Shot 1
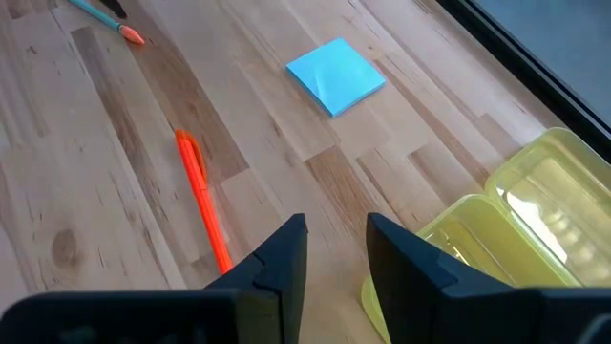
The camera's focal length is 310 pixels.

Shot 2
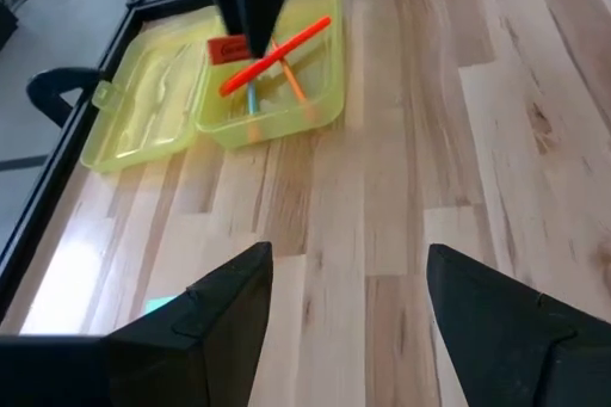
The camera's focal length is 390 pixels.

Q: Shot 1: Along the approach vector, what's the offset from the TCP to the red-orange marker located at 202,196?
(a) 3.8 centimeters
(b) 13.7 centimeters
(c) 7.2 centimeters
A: b
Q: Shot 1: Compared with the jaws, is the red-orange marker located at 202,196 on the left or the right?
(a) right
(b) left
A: b
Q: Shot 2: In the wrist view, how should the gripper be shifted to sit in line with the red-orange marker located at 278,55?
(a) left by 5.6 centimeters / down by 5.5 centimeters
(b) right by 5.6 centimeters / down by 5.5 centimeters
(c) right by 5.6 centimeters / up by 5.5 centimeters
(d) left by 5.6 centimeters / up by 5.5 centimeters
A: d
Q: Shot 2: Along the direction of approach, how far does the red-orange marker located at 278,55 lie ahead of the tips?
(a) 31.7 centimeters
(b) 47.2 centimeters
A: a
